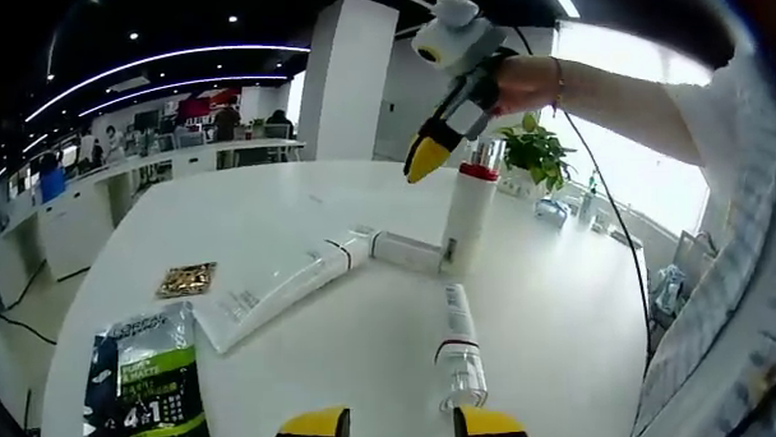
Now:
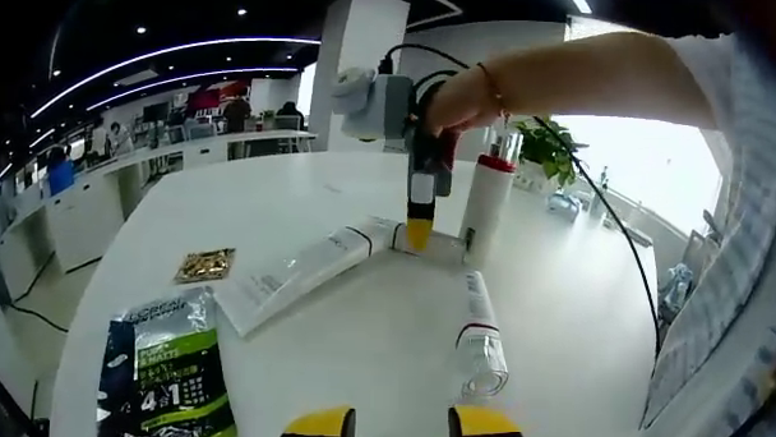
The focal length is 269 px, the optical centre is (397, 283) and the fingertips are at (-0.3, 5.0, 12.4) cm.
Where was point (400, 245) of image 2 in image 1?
[380, 255]
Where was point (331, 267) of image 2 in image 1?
[310, 281]
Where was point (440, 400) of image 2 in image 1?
[421, 416]
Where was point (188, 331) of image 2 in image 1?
[168, 348]
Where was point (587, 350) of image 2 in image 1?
[576, 358]
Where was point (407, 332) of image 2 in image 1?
[386, 347]
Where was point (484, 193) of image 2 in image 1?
[466, 202]
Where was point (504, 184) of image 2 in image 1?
[487, 193]
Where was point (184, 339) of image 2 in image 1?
[164, 356]
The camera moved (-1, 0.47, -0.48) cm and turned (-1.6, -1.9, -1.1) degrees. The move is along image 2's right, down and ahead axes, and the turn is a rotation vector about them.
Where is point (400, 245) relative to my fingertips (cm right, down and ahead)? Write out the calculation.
Match in image 1: (380, 255)
Lens distortion: too large to triangulate
Depth by eye ≈ 30.9 cm
Right of the camera = (x - centre x) · depth / focal length = (400 - 397) · 30.9 / 269 = 0.3 cm
Down from the camera = (y - centre y) · depth / focal length = (245 - 283) · 30.9 / 269 = -4.4 cm
Offset = (right, down, depth) - fingertips = (0.3, -4.4, 30.9) - (-0.3, 5.0, 12.4) = (0.6, -9.4, 18.5) cm
Between the fingers? no
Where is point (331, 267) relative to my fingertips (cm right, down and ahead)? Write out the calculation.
Match in image 1: (310, 281)
Lens distortion: too large to triangulate
Depth by eye ≈ 23.6 cm
Right of the camera ≈ -6.0 cm
Down from the camera ≈ -1.4 cm
Offset = (right, down, depth) - fingertips = (-6.0, -1.4, 23.6) - (-0.3, 5.0, 12.4) = (-5.7, -6.4, 11.2) cm
Between the fingers? no
